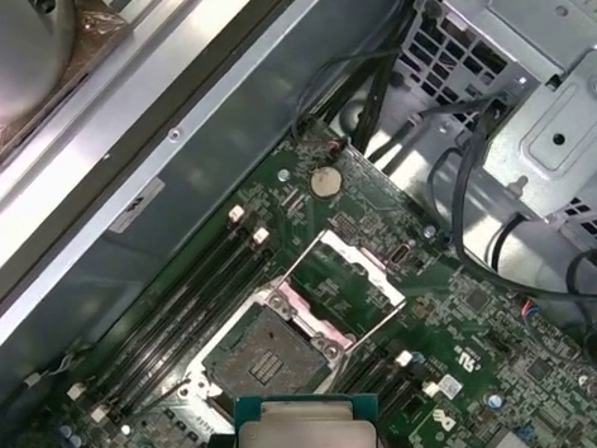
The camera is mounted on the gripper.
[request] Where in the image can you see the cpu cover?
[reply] x=368, y=262
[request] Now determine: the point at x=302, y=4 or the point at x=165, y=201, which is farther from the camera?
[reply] point at x=165, y=201
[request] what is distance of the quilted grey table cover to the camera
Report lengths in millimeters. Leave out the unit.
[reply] not in the image
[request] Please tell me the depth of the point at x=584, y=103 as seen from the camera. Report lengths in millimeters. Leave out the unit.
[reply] 256
